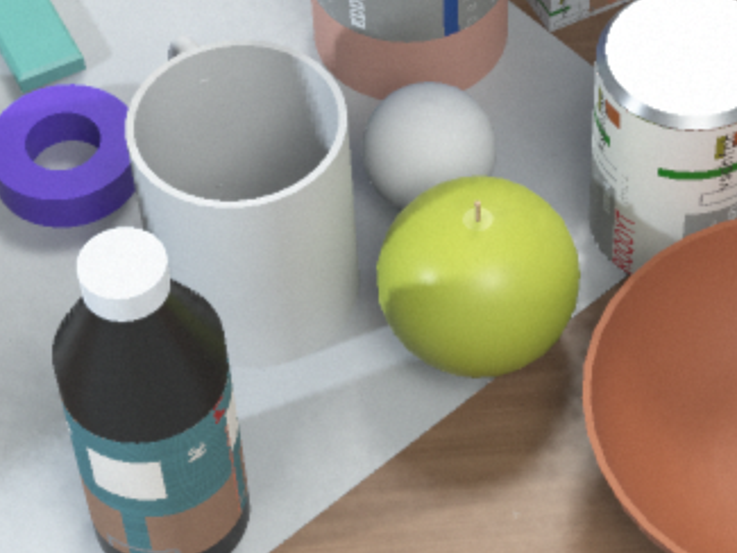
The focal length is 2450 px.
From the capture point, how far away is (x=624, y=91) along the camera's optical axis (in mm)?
939

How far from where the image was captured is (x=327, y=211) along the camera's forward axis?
94.7cm

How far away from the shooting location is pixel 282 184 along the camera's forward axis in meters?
1.035

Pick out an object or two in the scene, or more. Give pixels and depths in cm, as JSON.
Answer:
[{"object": "mug", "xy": [239, 150], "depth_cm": 101.8}, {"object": "bottle", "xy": [150, 411], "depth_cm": 85.5}]

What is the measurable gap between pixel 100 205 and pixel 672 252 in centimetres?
24.7

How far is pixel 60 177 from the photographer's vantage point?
1.042m

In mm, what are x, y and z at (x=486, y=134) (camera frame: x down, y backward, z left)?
(-59, -1016, -49)

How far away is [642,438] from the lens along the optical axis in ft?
3.135

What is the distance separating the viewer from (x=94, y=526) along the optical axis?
0.950 metres

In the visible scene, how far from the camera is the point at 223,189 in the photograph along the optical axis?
103.5cm

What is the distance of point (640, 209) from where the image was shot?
979mm

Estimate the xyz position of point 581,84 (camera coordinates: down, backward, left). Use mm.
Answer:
(-85, -1086, -95)
